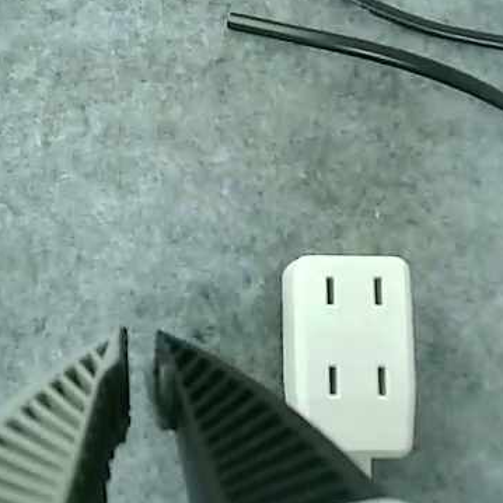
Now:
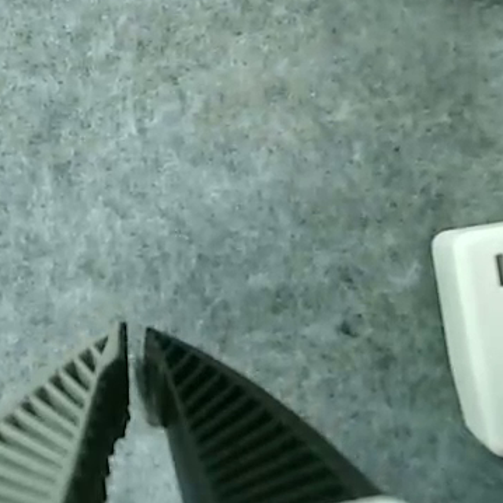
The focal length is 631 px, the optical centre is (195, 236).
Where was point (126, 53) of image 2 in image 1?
[44, 80]
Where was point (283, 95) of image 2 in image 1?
[172, 135]
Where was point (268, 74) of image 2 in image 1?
[162, 116]
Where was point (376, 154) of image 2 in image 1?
[242, 194]
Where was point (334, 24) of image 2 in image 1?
[222, 87]
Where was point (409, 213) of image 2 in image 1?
[264, 247]
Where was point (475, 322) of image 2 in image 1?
[301, 329]
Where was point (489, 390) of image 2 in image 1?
[306, 389]
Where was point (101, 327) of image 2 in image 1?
out of view
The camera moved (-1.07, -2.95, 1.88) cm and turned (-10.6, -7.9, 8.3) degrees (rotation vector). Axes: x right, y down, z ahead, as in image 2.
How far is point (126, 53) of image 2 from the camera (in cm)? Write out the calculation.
In image 1: (44, 80)
Lens distortion: small
Without the rotation = (44, 80) rotated by (10.6, 7.9, -8.3) degrees = (97, -26)
Parallax in y = -26 - 53 = -79 px
Pixels from centre = -26 - 236 = -262 px
Depth = (focal length × move down - pixels from centre × move ahead) / parallax = (631 × (-2.95) - (-262) × 1.88) / (-79) = (-1861.45 - (-492.56)) / (-79) = -1368.89 / (-79) = 17.3 cm
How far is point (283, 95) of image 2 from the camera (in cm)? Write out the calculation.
In image 1: (172, 135)
Lens distortion: small
Without the rotation = (172, 135) rotated by (10.6, 7.9, -8.3) degrees = (236, 8)
Parallax in y = 8 - 95 = -87 px
Pixels from centre = 8 - 236 = -228 px
Depth = (focal length × move down - pixels from centre × move ahead) / parallax = (631 × (-2.95) - (-228) × 1.88) / (-87) = (-1861.45 - (-428.64)) / (-87) = -1432.81 / (-87) = 16.5 cm
